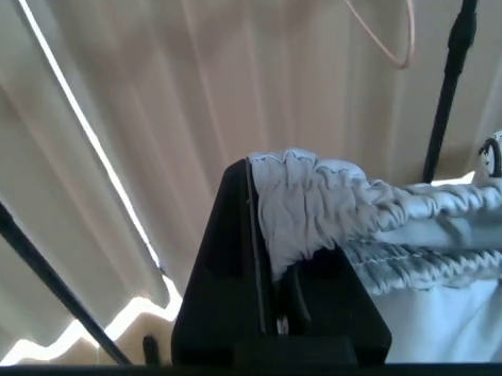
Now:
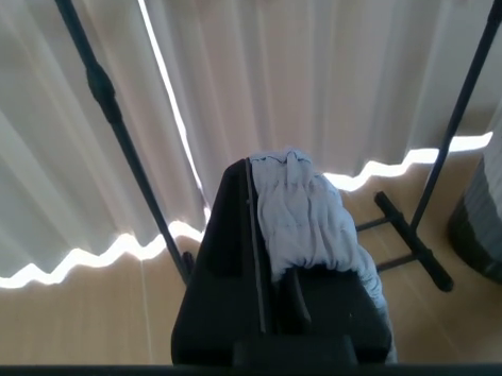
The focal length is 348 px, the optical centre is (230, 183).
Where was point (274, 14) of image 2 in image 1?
[216, 75]
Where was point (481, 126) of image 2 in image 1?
[458, 170]
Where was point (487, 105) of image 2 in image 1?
[462, 148]
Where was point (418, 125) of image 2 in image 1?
[394, 170]
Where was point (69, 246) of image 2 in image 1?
[13, 338]
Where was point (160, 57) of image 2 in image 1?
[89, 130]
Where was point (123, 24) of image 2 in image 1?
[42, 98]
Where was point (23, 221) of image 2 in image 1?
out of view
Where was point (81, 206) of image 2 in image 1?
[20, 294]
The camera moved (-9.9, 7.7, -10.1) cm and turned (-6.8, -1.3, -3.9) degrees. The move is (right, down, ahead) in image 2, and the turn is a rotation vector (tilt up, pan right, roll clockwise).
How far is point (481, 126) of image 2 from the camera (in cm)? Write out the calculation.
Match in image 1: (458, 170)
Lens distortion: small
Without the rotation = (458, 170) rotated by (6.8, 1.3, 3.9) degrees = (473, 144)
Disparity in y = 144 - 126 = 18 px
Pixels from centre = 144 - 183 = -39 px
Depth = (focal length * move down - pixels from centre * move ahead) / disparity = (348 * 7.7 - (-39) * (-10.1)) / 18 = (2679.6 - 393.9) / 18 = 2285.7 / 18 = 127.0 cm
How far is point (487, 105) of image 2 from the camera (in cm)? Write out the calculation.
Match in image 1: (462, 148)
Lens distortion: too large to triangulate
Estimated depth ≈ 121.8 cm
